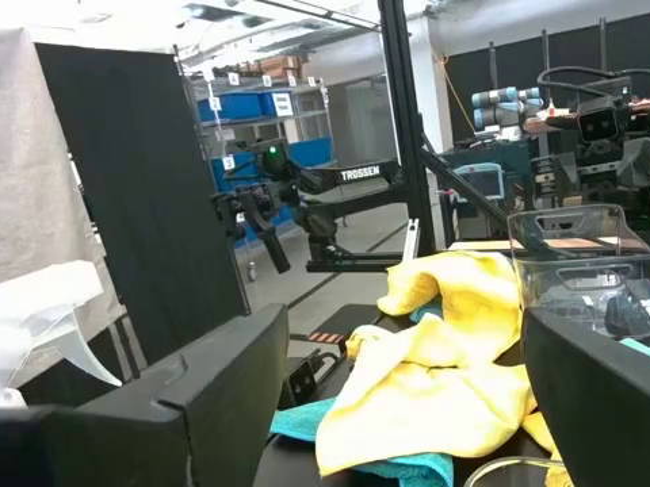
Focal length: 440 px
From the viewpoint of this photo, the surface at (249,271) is 3.62 metres away.
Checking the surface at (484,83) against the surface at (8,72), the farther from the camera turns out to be the surface at (484,83).
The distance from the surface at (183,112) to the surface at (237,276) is 1.03 metres.
